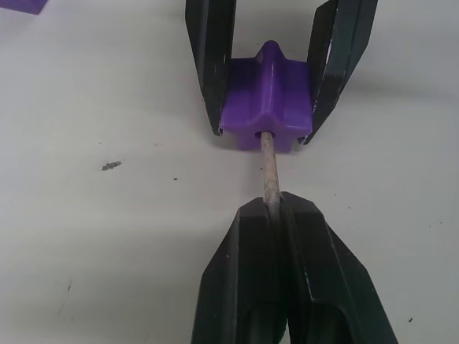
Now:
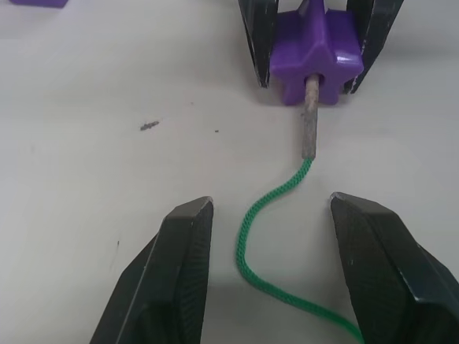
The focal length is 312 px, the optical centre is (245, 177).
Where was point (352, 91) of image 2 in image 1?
[305, 143]
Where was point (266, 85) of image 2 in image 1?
[219, 134]
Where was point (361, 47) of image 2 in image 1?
[313, 106]
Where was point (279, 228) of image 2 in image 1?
hidden
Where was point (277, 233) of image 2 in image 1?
hidden
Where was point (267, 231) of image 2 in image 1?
hidden
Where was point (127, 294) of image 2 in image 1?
on the gripper
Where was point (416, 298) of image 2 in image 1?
on the gripper
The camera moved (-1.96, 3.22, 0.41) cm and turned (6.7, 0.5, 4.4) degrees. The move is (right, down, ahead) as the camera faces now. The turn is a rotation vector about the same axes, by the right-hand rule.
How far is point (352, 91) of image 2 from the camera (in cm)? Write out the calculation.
In image 1: (305, 143)
Lens distortion: small
Without the rotation = (305, 143) rotated by (-6.7, -0.5, -4.4) degrees = (300, 175)
Shift in y = 175 - 91 = 84 px
Pixels from centre = 175 - 177 = -2 px
Depth = (focal length × move down - pixels from centre × move ahead) / shift = (312 × 3.22 - (-2) × 0.41) / 84 = (1004.64 - (-0.82)) / 84 = 1005.46 / 84 = 12.0 cm
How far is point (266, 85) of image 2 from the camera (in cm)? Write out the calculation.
In image 1: (219, 134)
Lens distortion: small
Without the rotation = (219, 134) rotated by (-6.7, -0.5, -4.4) degrees = (215, 173)
Shift in y = 173 - 85 = 88 px
Pixels from centre = 173 - 177 = -4 px
Depth = (focal length × move down - pixels from centre × move ahead) / shift = (312 × 3.22 - (-4) × 0.41) / 88 = (1004.64 - (-1.64)) / 88 = 1006.28 / 88 = 11.4 cm
